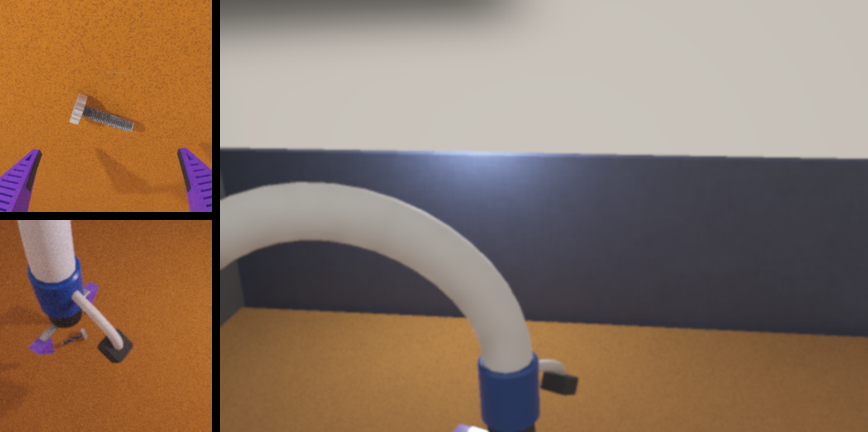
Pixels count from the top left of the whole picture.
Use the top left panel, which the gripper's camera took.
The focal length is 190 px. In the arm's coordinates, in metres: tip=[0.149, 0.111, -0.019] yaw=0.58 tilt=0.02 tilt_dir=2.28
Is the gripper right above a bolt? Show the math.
Bolt: pixel (98, 115)
Where the gripper would land: (109, 122)
Offset right in the image ≈ -0.008 m
Offset up in the image ≈ 0.006 m
Image right, in the arm's axes = (cos(yaw), sin(yaw)) = (cos(0.58), sin(0.58)) = (0.836, 0.548)
Image up, in the arm's axes = (-sin(yaw), cos(yaw)) = (-0.548, 0.836)
Move = offset right * image right + offset up * image up = -0.008 * (0.836, 0.548) + 0.006 * (-0.548, 0.836) = (-0.010, 0.001) m
Target = tip + move = (0.149, 0.111) + (-0.010, 0.001) = (0.139, 0.112) m
Distance to move = sqrt((-0.010)^2 + 0.001^2) = 0.010 m
Lined up (within 0.02 m)? 0.010 < 0.02, so yes
